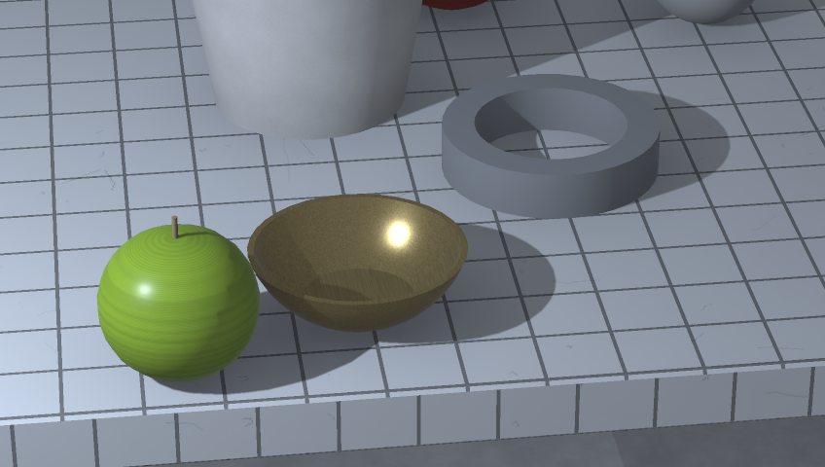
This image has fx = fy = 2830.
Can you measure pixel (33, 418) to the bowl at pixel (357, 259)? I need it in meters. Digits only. 0.18
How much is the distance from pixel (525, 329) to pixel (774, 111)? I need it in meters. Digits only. 0.25
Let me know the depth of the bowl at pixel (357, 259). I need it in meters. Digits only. 1.32
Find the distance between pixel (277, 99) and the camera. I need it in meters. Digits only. 1.42
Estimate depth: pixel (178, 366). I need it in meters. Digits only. 1.21
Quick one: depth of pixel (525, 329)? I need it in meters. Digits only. 1.28
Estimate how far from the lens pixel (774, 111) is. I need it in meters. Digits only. 1.46
